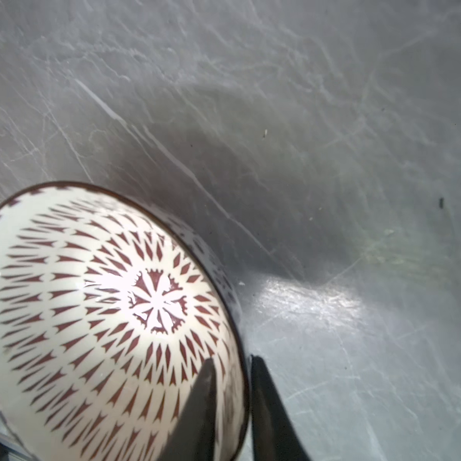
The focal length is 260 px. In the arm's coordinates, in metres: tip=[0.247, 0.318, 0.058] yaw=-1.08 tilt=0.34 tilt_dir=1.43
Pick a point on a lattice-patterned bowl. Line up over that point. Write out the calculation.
Lattice-patterned bowl: at (99, 311)
Spot straight below the gripper: (253, 304)
Offset right in the image ≈ -0.075 m
Offset up in the image ≈ -0.003 m
Image right, in the arm's axes = (cos(yaw), sin(yaw)) = (cos(-1.08), sin(-1.08)) = (0.471, -0.882)
Image up, in the arm's axes = (-sin(yaw), cos(yaw)) = (0.882, 0.471)
Move = offset right × image right + offset up × image up = -0.075 × (0.471, -0.882) + (-0.003) × (0.882, 0.471) = (-0.038, 0.065) m
Goal = tip + move = (0.247, 0.318) + (-0.038, 0.065) = (0.209, 0.383) m
Length of the move = √((-0.038)² + 0.065²) = 0.075 m
Lined up before moving (within 0.02 m)? 0.075 ≥ 0.02, so no
